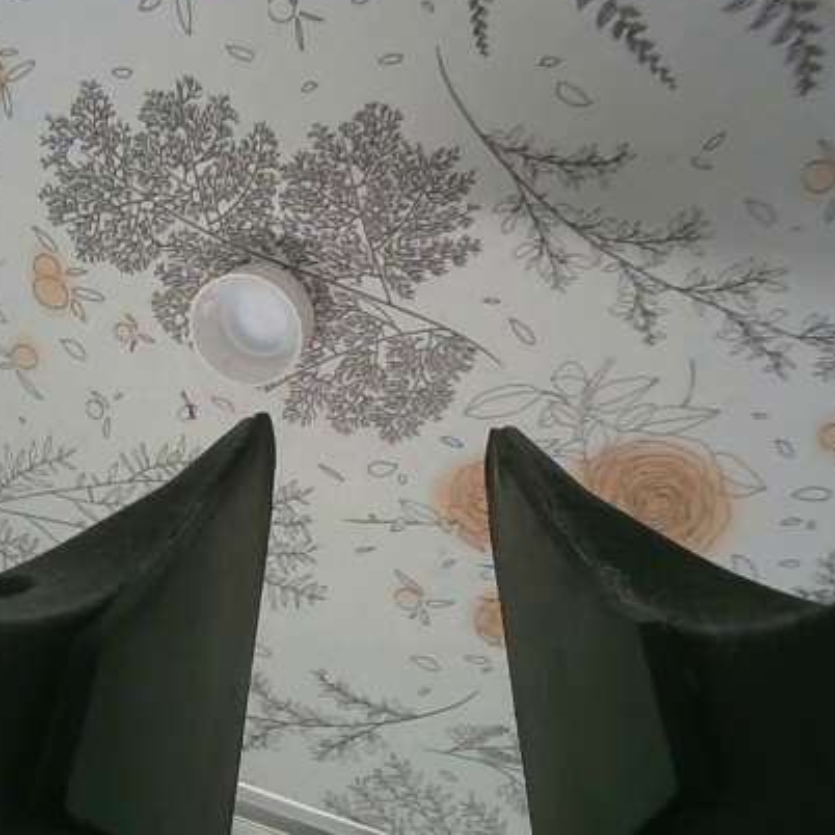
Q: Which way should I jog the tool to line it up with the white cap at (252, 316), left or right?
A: That's left.
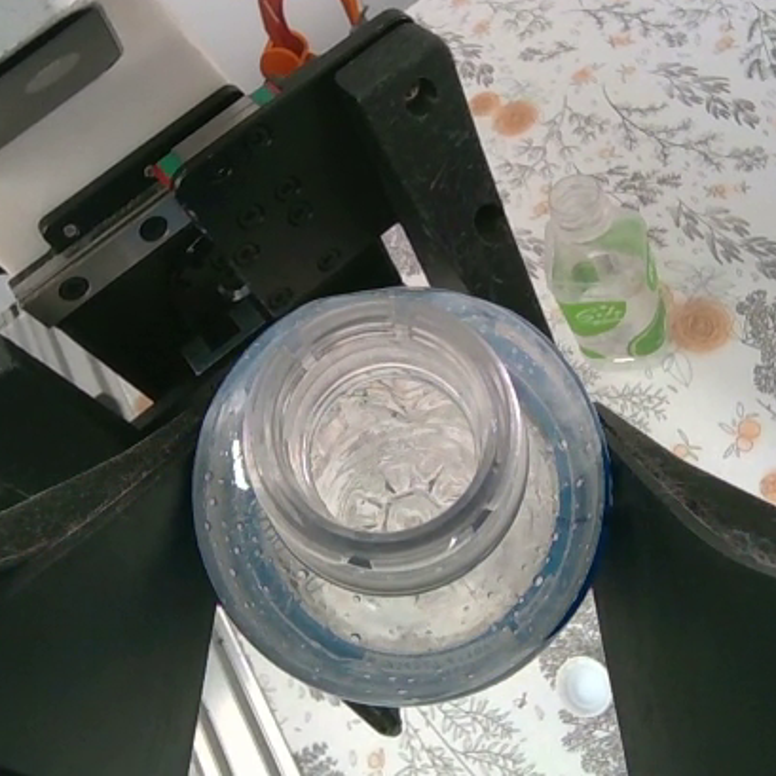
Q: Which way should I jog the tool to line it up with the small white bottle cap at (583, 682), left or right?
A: That's right.
